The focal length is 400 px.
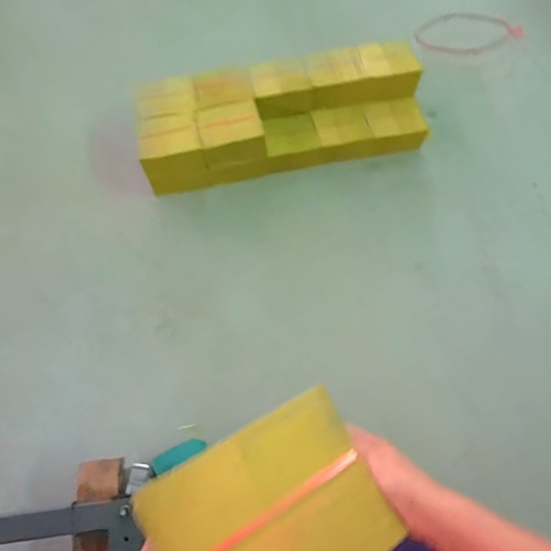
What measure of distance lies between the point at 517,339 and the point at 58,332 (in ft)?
5.064

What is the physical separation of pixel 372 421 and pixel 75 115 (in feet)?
5.738

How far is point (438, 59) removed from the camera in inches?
65.59

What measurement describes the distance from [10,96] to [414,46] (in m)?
1.752

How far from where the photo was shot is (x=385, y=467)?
0.400 m

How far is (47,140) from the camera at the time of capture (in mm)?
1691

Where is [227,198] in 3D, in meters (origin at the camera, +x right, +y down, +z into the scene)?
(-0.175, -0.279, 1.445)

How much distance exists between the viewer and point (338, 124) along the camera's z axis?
56.90 inches

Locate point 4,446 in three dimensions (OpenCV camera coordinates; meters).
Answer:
(-0.795, 0.502, 1.171)

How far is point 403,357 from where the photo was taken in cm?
142.7

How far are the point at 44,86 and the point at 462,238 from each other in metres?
1.881

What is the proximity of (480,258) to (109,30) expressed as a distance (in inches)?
75.47

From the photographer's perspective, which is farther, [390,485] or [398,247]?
[398,247]

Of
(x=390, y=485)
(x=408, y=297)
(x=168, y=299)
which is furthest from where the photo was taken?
(x=408, y=297)

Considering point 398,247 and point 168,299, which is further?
point 398,247

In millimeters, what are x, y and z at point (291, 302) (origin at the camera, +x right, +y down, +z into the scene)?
(60, 101, 1492)

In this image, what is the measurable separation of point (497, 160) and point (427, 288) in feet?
1.817

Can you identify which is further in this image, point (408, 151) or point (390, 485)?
point (408, 151)

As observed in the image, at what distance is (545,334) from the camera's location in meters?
1.366

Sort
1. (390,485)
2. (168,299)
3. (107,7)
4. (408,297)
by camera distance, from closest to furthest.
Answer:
(390,485)
(168,299)
(408,297)
(107,7)

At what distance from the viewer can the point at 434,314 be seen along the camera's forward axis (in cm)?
143.9

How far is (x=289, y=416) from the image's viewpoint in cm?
40.8

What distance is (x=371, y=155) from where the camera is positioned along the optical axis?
1487 mm
